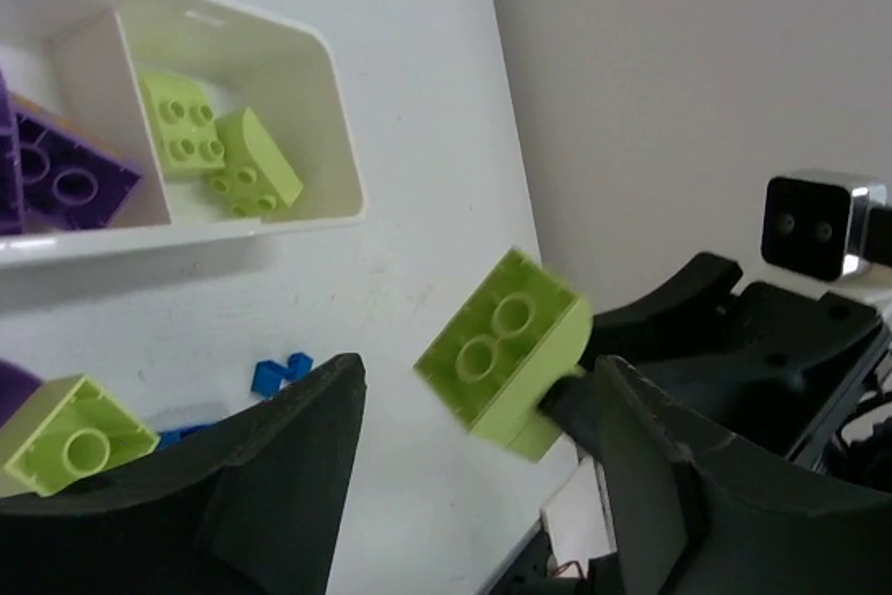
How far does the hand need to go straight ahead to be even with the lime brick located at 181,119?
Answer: 0.147 meters in the pointing direction.
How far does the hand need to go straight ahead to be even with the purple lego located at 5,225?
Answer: 0.055 meters in the pointing direction.
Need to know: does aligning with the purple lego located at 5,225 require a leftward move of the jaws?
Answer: Yes.
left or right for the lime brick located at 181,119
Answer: Confirmed: left.
